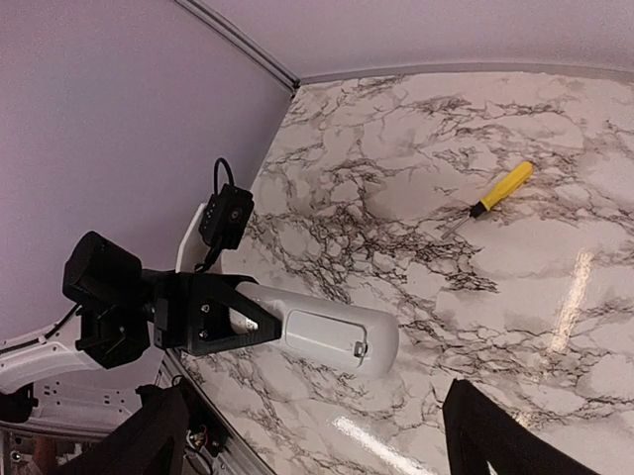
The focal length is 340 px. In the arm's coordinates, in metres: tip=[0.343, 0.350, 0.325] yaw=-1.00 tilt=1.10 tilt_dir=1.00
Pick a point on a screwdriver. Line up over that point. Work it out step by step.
Screwdriver: pixel (522, 172)
Spot straight below the gripper: (494, 383)
Gap right in the picture ≈ 0.089 m
Gap up in the picture ≈ 0.228 m
Picture right, in the arm's axes = (cos(yaw), sin(yaw)) = (cos(-1.00), sin(-1.00)) = (0.540, -0.841)
Picture up, in the arm's axes = (-sin(yaw), cos(yaw)) = (0.841, 0.540)
Move = gap right · picture right + gap up · picture up = 0.089 · (0.540, -0.841) + 0.228 · (0.841, 0.540) = (0.240, 0.048) m
New position = tip + move = (0.343, 0.350) + (0.240, 0.048) = (0.583, 0.398) m
Length of the move = √(0.240² + 0.048²) = 0.245 m
Already lined up (within 0.02 m)? 0.245 ≥ 0.02, so no
